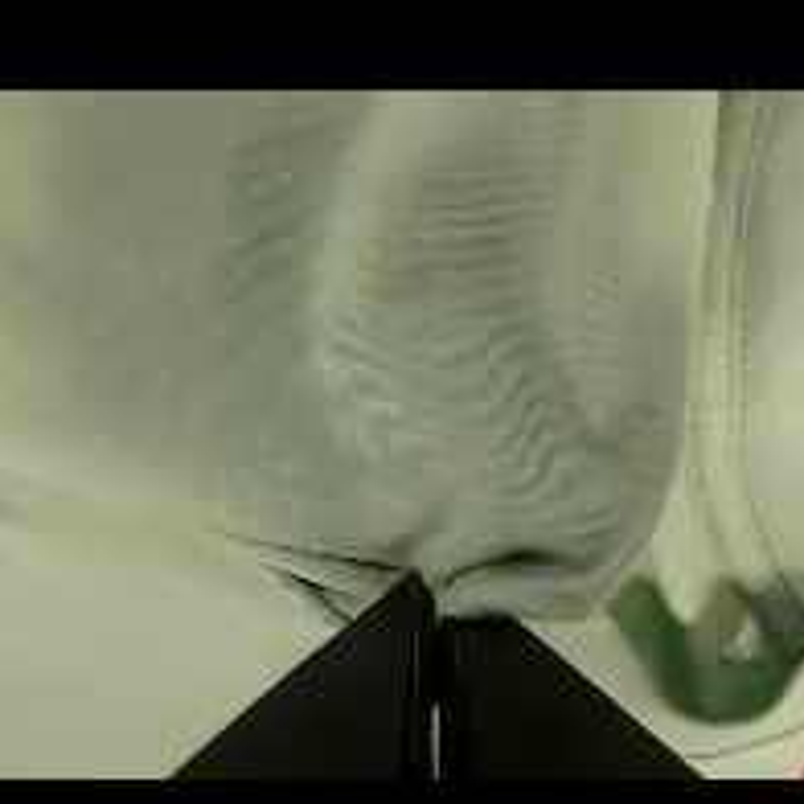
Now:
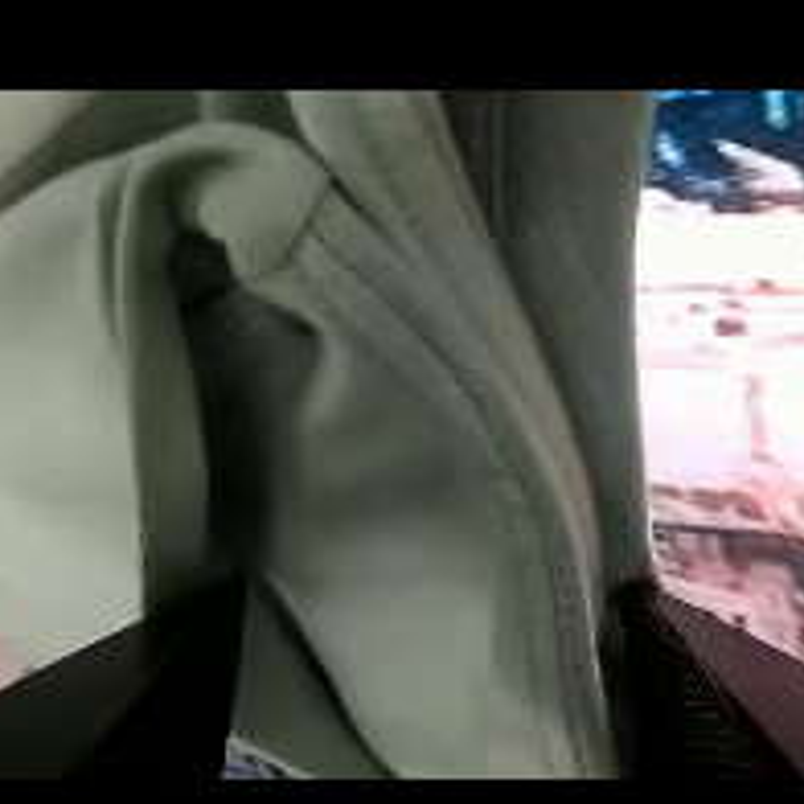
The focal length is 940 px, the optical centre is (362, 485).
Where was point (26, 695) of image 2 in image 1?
on the gripper
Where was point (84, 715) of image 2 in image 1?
on the gripper
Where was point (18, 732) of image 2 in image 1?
on the gripper
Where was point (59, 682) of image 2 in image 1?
on the gripper
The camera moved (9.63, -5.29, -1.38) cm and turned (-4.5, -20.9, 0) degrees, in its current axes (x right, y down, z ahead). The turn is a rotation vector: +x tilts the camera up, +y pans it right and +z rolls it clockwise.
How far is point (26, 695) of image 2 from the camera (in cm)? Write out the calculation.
Same point in image 1: it moves with the camera, so can't triangulate
Depth by eye ≈ 12.2 cm
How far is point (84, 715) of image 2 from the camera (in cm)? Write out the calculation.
Same point in image 1: it moves with the camera, so can't triangulate
Depth by eye ≈ 12.2 cm
